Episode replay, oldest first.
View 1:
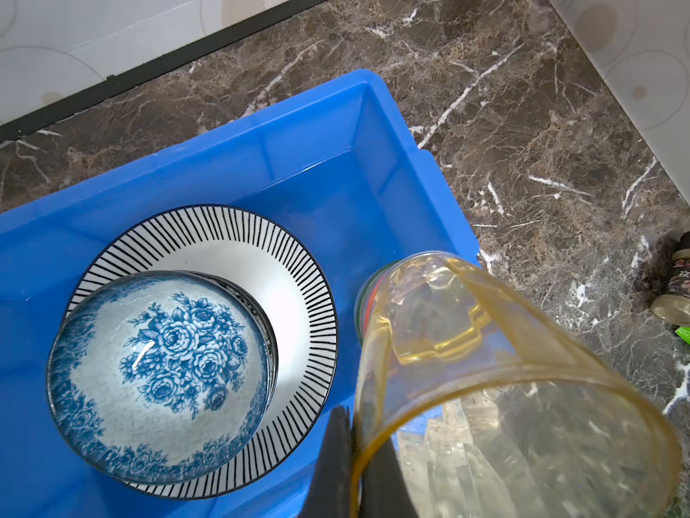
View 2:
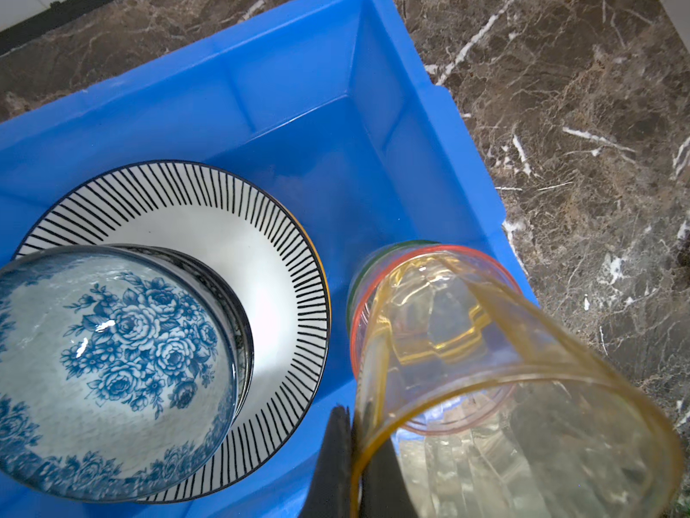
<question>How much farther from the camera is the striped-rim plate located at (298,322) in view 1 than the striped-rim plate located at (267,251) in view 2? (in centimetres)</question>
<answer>3.9 cm</answer>
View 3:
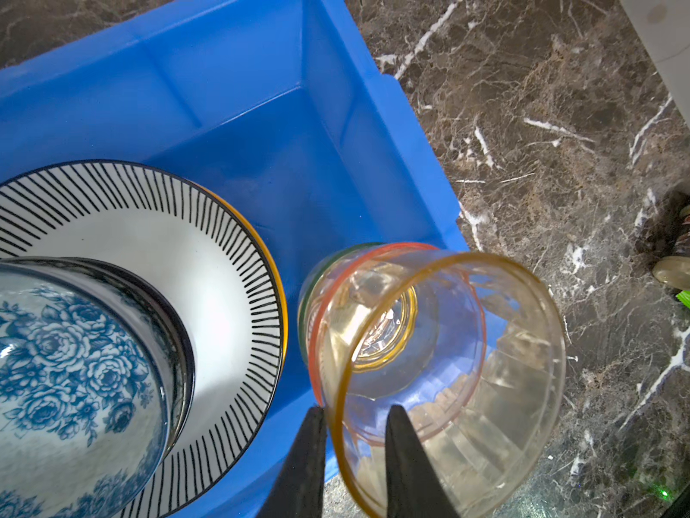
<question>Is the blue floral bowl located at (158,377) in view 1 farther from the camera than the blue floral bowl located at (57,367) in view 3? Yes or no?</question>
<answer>Yes</answer>
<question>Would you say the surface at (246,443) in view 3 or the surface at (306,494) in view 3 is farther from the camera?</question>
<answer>The surface at (246,443) in view 3</answer>
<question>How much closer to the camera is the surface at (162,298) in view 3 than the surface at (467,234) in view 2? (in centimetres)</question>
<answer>3.5 cm</answer>
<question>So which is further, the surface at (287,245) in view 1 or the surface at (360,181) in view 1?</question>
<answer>The surface at (360,181) in view 1</answer>
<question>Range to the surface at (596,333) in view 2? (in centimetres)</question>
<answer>~28.0 cm</answer>
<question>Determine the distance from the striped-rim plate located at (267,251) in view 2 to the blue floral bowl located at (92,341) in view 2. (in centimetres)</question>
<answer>~11.0 cm</answer>
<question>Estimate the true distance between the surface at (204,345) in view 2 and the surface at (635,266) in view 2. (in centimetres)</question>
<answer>~40.0 cm</answer>
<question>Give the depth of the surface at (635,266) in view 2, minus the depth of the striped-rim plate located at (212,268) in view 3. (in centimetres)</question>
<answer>8.1 cm</answer>
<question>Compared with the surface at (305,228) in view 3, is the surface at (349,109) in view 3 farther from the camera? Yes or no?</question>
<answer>No</answer>
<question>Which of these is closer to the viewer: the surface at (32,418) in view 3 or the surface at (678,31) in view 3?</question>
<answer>The surface at (32,418) in view 3</answer>
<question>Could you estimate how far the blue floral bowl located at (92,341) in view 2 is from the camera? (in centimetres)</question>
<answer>~16.9 cm</answer>
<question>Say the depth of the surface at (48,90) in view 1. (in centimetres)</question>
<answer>~31.1 cm</answer>
